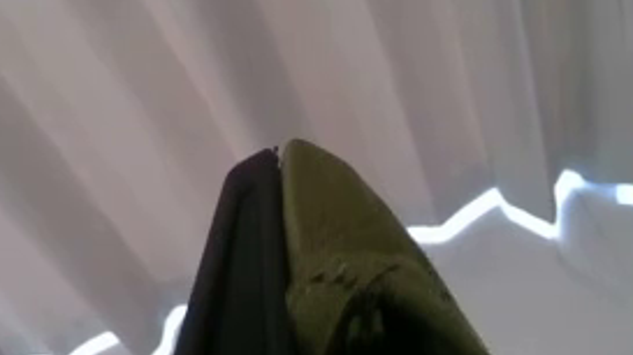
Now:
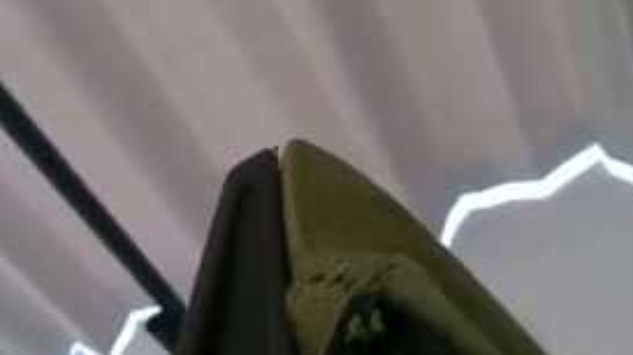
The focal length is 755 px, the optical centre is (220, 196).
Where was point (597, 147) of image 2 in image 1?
[495, 192]
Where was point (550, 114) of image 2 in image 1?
[452, 161]
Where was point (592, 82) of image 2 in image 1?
[494, 131]
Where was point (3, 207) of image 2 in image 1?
out of view
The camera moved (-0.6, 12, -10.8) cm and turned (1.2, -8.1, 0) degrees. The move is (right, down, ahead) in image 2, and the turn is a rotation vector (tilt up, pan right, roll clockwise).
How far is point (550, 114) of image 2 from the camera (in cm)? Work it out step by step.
Match in image 1: (452, 161)
Lens distortion: small
With the camera's turn undone = (452, 161) rotated by (-1.2, 8.1, 0) degrees = (575, 175)
Shift in y = 175 - 114 = 61 px
Pixels from centre = 175 - 196 = -21 px
Depth = (focal length * move down - pixels from centre * move ahead) / shift = (755 * 12 - (-21) * (-10.8)) / 61 = (9060 - 226.8) / 61 = 8833.2 / 61 = 144.8 cm
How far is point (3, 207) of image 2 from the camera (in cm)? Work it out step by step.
Match in image 1: out of view, so can't triangulate
Estimated depth ~ 152.6 cm
